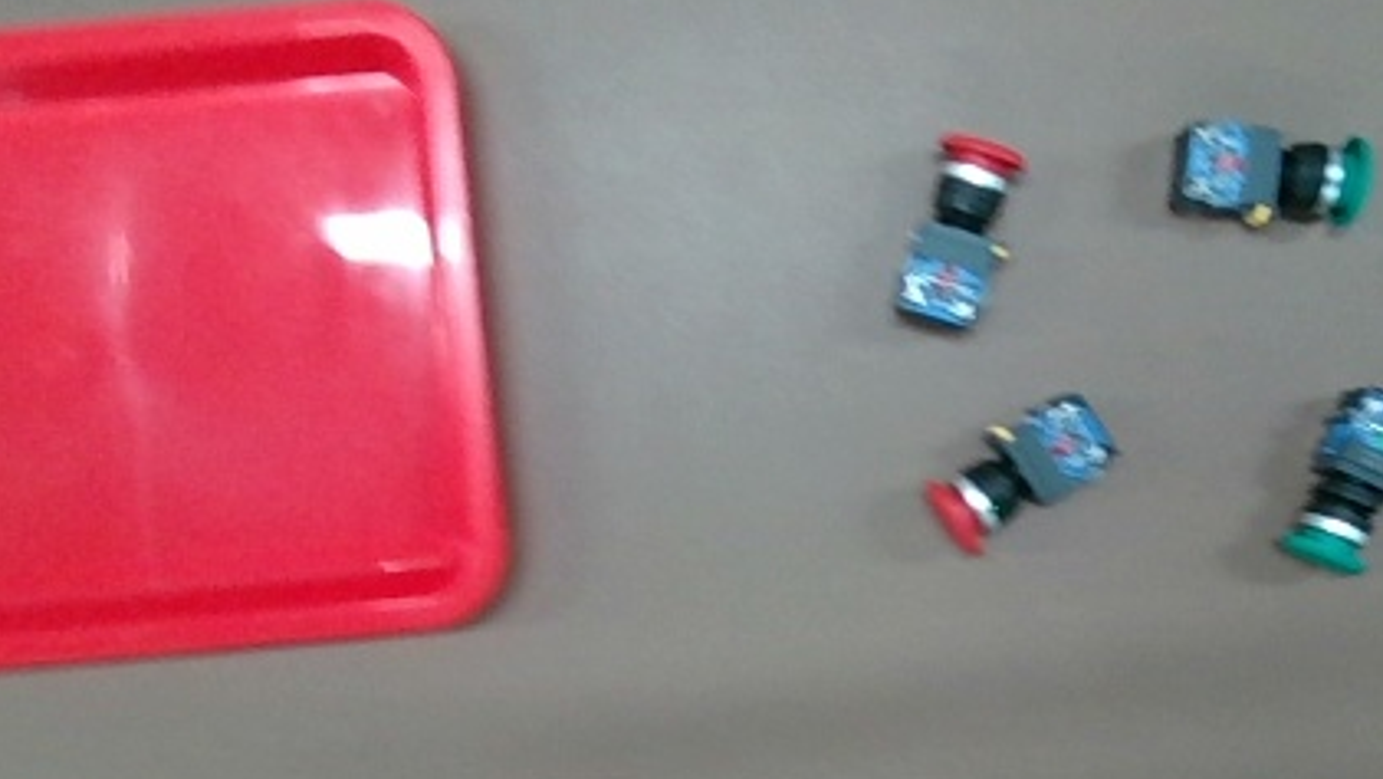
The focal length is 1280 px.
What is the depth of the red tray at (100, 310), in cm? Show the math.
Real size ~ 26.3 cm
Opposite edges: (69, 28), (124, 657)
Size in pixels = sqrt((124 - 69)**2 + (657 - 28)**2) = 631 px
Distance from the camera = focal length * real size / size in pixels = 1280 * 26.3 / 631 = 53.4 cm
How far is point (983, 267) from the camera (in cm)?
53.6
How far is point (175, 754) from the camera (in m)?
0.578
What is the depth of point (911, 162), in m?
0.559
